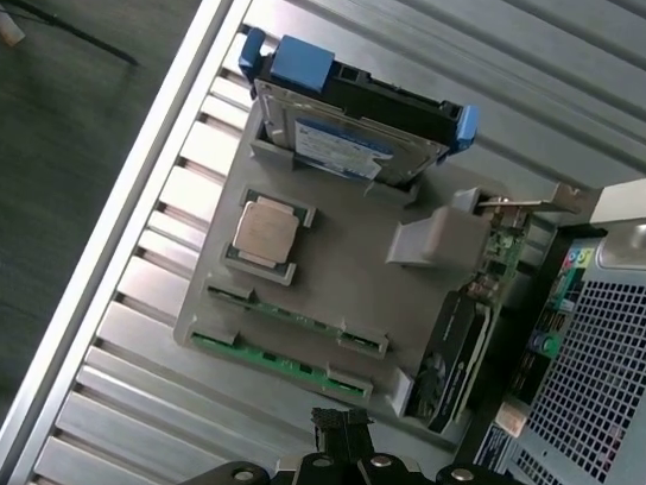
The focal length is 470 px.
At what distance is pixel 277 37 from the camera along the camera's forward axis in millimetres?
384

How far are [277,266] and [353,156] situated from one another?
112 millimetres

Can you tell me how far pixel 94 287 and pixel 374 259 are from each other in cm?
22.6

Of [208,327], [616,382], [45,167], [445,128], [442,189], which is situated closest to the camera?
[445,128]

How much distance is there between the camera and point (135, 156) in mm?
376

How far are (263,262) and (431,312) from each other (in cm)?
13.9

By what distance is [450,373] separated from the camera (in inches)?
11.88

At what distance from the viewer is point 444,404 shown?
30.2cm

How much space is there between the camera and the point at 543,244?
1.254 feet

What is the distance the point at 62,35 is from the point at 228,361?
1.244 meters

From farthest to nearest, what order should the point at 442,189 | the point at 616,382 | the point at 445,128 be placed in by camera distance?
1. the point at 442,189
2. the point at 616,382
3. the point at 445,128

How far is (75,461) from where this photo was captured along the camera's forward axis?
14.28 inches

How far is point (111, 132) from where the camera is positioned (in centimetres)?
122.3

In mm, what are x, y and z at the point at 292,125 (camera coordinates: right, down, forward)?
(-18, -69, 277)

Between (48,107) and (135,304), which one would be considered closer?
(135,304)

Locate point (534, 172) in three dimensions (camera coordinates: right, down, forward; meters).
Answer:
(0.175, -0.057, 0.388)

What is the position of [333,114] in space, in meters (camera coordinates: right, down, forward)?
(0.005, -0.064, 0.235)

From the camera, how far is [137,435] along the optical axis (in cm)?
36.6

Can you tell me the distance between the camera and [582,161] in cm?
39.0

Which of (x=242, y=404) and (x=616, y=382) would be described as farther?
(x=242, y=404)

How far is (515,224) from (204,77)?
0.264 meters

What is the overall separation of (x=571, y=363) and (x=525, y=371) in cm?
5.0

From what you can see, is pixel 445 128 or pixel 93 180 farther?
pixel 93 180
